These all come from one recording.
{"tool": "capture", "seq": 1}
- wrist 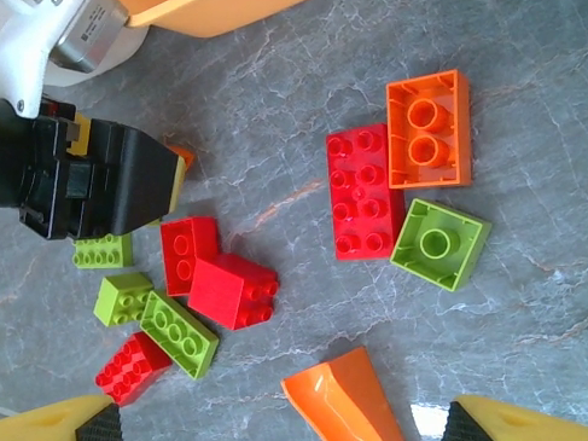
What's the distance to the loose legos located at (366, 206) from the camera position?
Maybe 22.7 centimetres.

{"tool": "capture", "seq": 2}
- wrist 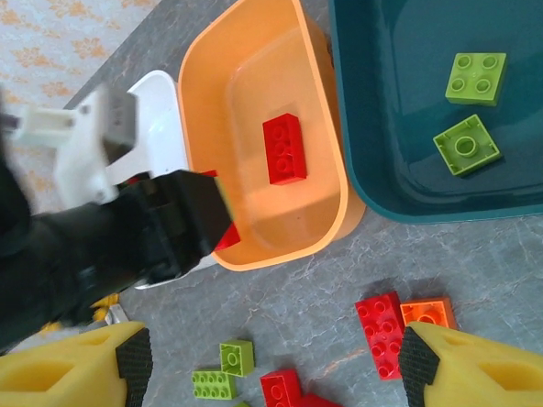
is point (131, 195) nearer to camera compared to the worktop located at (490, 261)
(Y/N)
Y.

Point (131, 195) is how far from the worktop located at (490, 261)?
approx 25.0 centimetres

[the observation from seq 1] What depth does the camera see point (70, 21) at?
About 23.4 centimetres.

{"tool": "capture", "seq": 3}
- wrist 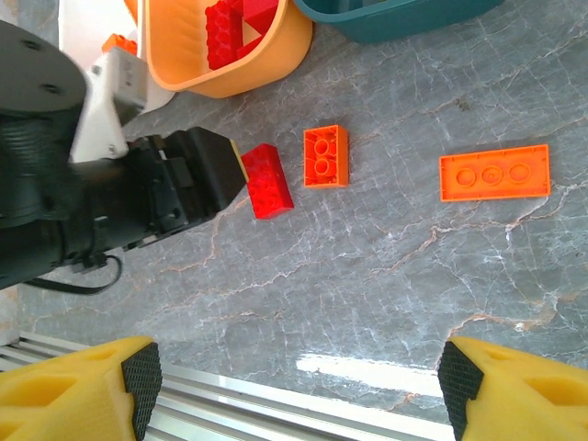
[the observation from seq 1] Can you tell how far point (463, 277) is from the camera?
20.7 centimetres from the camera.

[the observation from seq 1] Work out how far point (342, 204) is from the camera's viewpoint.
It's 23.1 centimetres away.

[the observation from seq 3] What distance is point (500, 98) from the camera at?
It's 24.5 centimetres away.

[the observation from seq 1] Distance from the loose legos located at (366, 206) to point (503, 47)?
I'd say 9.1 centimetres.

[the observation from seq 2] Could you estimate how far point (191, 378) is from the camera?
Looks like 46.0 centimetres.

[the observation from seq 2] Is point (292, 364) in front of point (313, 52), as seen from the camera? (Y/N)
N.

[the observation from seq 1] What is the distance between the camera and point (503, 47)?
Roughly 21.2 centimetres from the viewpoint.

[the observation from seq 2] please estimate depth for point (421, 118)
Roughly 28.7 centimetres.

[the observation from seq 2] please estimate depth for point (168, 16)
Close to 51.3 centimetres.

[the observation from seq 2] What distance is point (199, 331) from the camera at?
Depth: 45.2 centimetres.

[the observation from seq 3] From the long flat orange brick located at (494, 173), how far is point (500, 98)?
That's roughly 5.4 centimetres.

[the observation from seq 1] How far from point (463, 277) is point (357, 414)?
approx 8.4 centimetres

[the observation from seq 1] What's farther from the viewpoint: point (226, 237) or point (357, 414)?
Point (226, 237) sits farther back.

